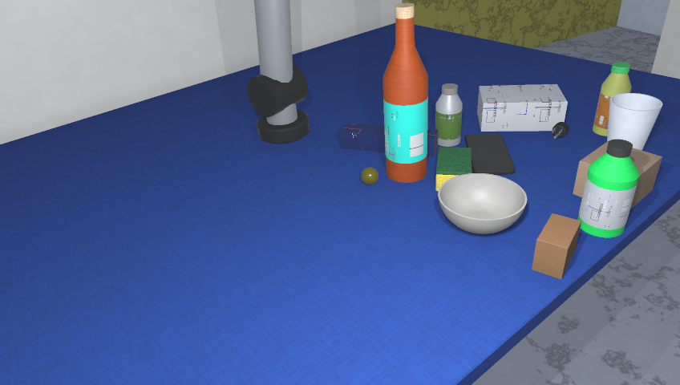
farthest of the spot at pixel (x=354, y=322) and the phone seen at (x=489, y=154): The phone seen at (x=489, y=154)
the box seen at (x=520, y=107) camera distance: 100.5 cm
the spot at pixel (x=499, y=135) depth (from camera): 100.9 cm
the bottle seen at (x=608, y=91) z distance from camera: 94.4 cm
